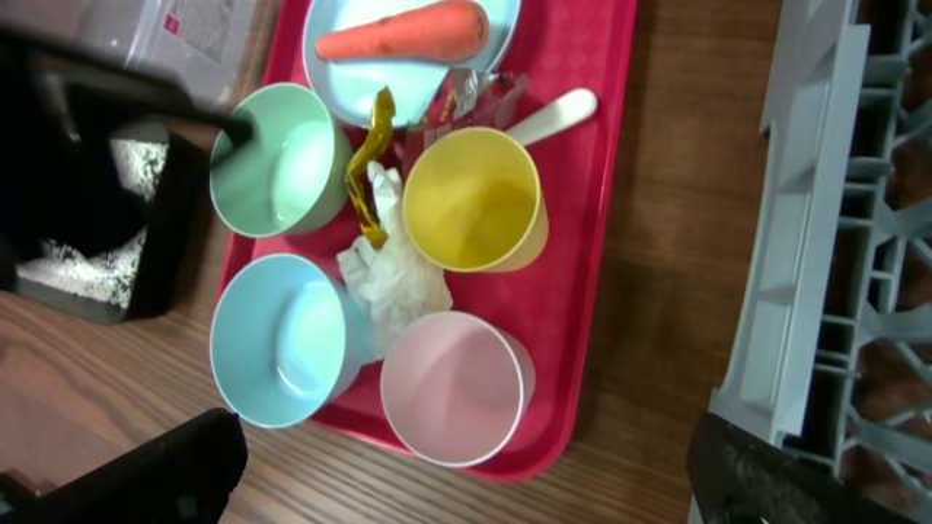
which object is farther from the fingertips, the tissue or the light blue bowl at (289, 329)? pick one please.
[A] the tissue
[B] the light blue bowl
[B]
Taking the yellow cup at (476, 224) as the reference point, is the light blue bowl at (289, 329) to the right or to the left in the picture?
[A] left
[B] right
[A]
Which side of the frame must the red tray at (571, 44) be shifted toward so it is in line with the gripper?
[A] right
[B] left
[B]
